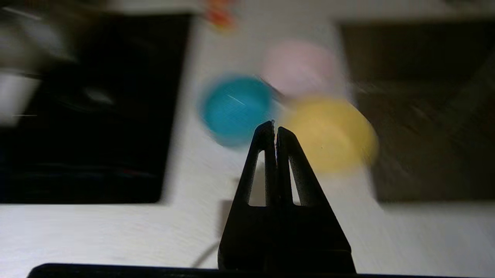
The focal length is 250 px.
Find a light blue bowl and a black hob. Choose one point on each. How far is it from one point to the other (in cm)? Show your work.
Light blue bowl: at (238, 103), depth ≈ 39.5 cm
Black hob: at (85, 147), depth ≈ 39.0 cm
Difference in the image plane ≈ 24.8 cm
Depth difference = 39.5 - 39.0 = 0.5 cm
Total distance = √(difference in the image plane² + depth difference²) = √(24.8² + 0.5²) = 24.8 cm
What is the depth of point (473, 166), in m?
0.36
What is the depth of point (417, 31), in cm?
49.2
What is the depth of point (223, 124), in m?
0.38
